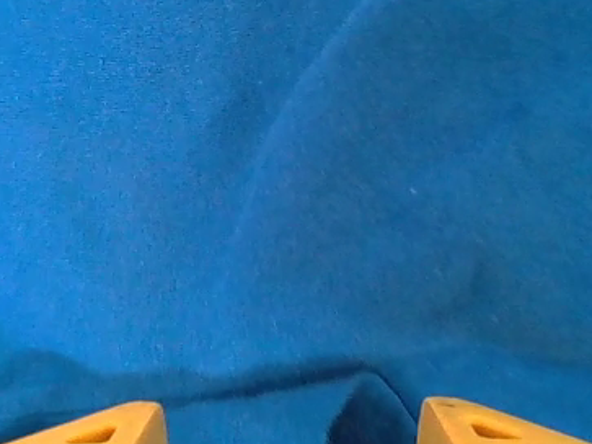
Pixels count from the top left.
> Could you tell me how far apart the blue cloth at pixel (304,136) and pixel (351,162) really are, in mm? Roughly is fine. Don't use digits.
eleven millimetres
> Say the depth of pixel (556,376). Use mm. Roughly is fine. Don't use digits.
one hundred eighteen millimetres
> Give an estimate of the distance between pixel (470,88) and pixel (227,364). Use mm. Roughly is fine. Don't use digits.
seventy-three millimetres
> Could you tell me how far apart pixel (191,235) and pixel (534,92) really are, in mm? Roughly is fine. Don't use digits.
seventy-five millimetres
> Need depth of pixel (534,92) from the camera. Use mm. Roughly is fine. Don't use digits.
one hundred fifteen millimetres
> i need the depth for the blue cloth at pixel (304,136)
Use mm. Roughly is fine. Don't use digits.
one hundred twenty-five millimetres
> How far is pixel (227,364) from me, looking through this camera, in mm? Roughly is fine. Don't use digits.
one hundred thirty-four millimetres
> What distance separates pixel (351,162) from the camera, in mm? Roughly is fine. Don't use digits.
one hundred twenty-two millimetres
